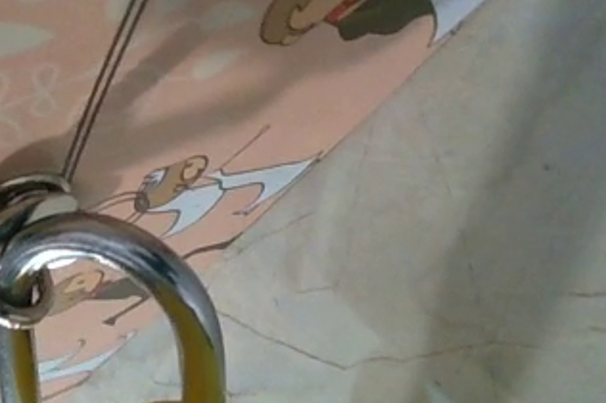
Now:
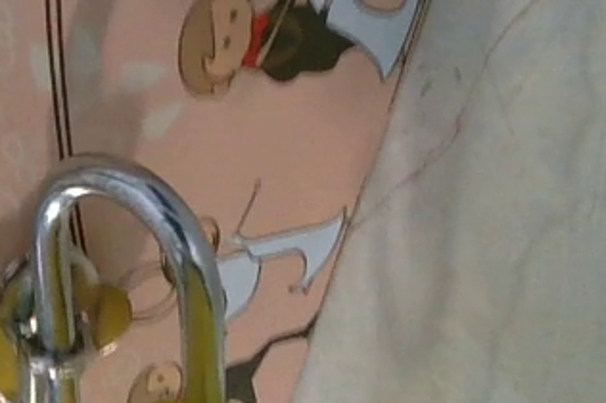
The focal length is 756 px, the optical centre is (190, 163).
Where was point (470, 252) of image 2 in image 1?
[532, 13]
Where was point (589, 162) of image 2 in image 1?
out of view
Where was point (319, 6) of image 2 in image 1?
moved
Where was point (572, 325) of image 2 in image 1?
out of view
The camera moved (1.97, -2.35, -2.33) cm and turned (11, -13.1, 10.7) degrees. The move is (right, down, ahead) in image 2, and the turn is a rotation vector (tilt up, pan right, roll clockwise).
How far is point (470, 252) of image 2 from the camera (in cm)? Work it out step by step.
In image 1: (532, 13)
Lens distortion: small
With the camera's turn undone = (532, 13) rotated by (-11, 13.1, -10.7) degrees = (727, 65)
Parallax in x = 727 - 470 = 257 px
Pixels from centre = 727 - 190 = 537 px
Depth = (focal length * move right - pixels from centre * move ahead) / parallax = (756 * 1.97 - 537 * (-2.33)) / 257 = (1489.32 - (-1251.21)) / 257 = 2740.53 / 257 = 10.7 cm
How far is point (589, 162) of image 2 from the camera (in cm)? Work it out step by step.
In image 1: out of view, so can't triangulate
Depth by eye: about 9.1 cm
